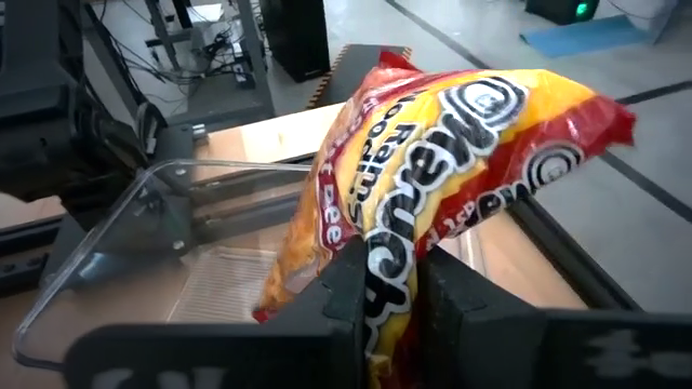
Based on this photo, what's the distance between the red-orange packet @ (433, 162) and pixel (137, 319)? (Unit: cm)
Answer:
29.9 cm
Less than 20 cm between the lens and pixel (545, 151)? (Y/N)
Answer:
Y
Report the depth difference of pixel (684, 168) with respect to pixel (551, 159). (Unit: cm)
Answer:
138.2 cm
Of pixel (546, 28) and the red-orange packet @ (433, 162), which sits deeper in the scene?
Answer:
pixel (546, 28)
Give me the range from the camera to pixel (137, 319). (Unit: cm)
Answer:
28.9 cm
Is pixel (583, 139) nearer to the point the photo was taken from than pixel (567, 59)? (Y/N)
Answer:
Y
